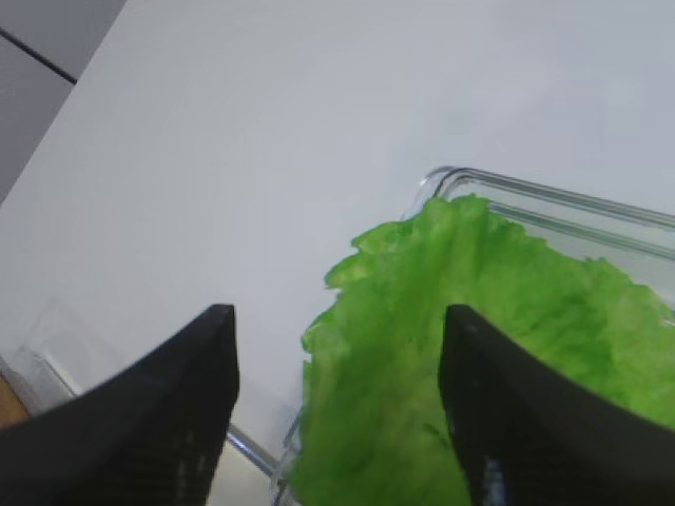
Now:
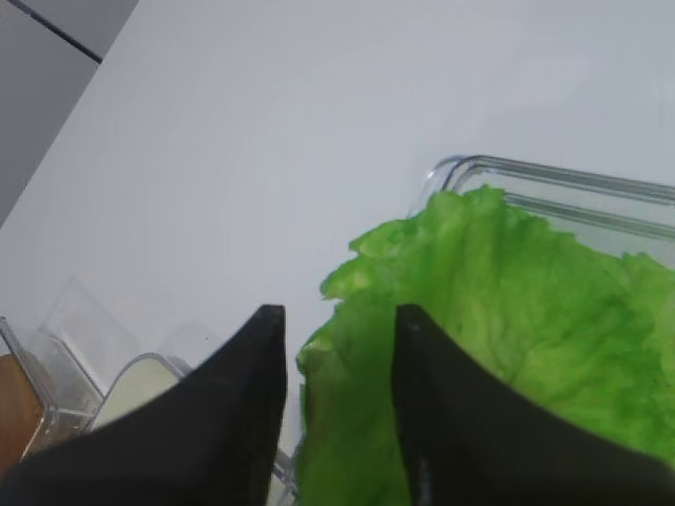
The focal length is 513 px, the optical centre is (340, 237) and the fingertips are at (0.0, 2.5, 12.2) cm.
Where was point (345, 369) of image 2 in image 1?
[345, 347]
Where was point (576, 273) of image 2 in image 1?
[545, 274]
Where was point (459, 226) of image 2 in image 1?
[448, 228]
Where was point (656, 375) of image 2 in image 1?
[607, 363]
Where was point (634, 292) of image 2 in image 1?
[593, 292]
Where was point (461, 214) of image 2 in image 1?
[450, 218]
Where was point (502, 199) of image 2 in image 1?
[486, 207]
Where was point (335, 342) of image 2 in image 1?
[337, 324]
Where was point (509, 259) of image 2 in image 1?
[489, 260]
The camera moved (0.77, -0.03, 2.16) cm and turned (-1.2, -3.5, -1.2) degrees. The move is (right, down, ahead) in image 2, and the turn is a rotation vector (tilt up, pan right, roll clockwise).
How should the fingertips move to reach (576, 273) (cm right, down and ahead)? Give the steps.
Match in image 1: (545, 274)
Lens distortion: small
Without the rotation = (545, 274) rotated by (1.2, 3.5, 1.2) degrees = (581, 269)
Parallax in x = 581 - 576 = 5 px, too small to triangulate
Depth by eye ~ 15.8 cm
Right of the camera = (x - centre x) * depth / focal length = (576 - 340) * 15.8 / 513 = 7.3 cm
Down from the camera = (y - centre y) * depth / focal length = (273 - 237) * 15.8 / 513 = 1.1 cm
Offset = (right, down, depth) - fingertips = (7.3, 1.1, 15.8) - (0.0, 2.5, 12.2) = (7.3, -1.4, 3.6) cm
Between the fingers? no
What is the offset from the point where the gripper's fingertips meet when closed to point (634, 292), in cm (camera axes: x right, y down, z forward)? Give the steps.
Match in image 1: (593, 292)
Lens distortion: small, but the parallax is too slight for a reliable depth
Depth by eye ~ 15.4 cm
Right of the camera = (x - centre x) * depth / focal length = (634 - 340) * 15.4 / 513 = 8.8 cm
Down from the camera = (y - centre y) * depth / focal length = (292 - 237) * 15.4 / 513 = 1.7 cm
Offset = (right, down, depth) - fingertips = (8.8, 1.7, 15.4) - (0.0, 2.5, 12.2) = (8.8, -0.8, 3.2) cm
Between the fingers? no
